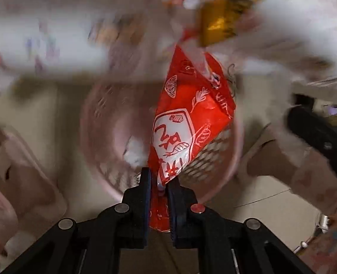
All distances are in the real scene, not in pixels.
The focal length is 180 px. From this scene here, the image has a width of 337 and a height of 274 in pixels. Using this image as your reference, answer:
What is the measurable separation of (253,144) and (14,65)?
24.15 inches

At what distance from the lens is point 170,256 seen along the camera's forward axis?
0.348 metres

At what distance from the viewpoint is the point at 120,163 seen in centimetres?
40.3

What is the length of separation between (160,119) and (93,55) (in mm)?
65

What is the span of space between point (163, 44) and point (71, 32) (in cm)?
6.6

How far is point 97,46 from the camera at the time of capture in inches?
4.05

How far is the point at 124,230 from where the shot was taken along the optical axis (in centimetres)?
7.0

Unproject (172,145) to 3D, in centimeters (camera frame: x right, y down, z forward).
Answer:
(0.2, 0.5, 10.5)

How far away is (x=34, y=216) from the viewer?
34.8cm

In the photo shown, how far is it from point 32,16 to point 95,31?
0.043 meters

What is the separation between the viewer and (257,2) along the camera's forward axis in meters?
0.063

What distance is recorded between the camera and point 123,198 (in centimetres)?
8.8

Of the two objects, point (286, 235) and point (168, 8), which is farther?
point (286, 235)

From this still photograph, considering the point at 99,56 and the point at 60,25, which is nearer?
the point at 60,25

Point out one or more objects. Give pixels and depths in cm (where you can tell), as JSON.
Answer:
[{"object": "patterned cloth", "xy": [39, 2], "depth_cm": 5.2}, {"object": "pink perforated basket", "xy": [104, 153]}]

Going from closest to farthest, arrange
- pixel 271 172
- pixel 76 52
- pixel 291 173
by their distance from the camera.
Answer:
pixel 76 52 < pixel 291 173 < pixel 271 172

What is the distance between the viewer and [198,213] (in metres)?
0.074

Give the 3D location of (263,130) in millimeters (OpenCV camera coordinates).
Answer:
(331, -19, 572)
